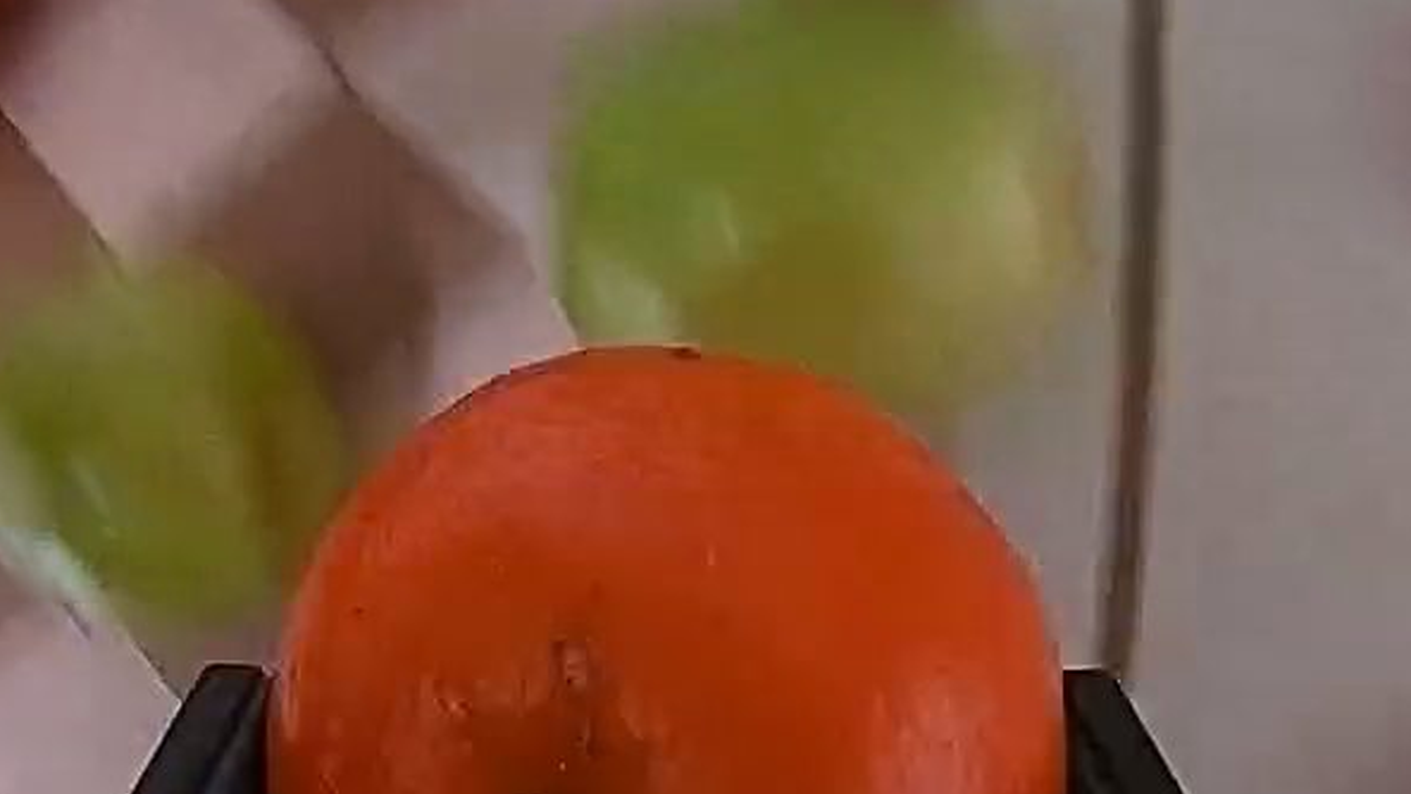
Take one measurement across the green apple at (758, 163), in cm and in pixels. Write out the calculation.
Actual span ≈ 5.9 cm
Edges: (568, 117), (1084, 243)
Apparent span = sqrt((1084 - 568)^2 + (243 - 117)^2) = 531 px
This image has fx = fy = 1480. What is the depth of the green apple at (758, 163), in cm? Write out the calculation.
Depth = focal length * actual span / apparent span = 1480 * 5.9 / 531 = 16.4 cm
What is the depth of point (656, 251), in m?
0.16
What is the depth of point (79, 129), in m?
0.25
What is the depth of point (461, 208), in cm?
22.1
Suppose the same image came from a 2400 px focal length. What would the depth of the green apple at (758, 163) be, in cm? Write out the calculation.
Depth = focal length * actual span / apparent span = 2400 * 5.9 / 531 = 26.7 cm
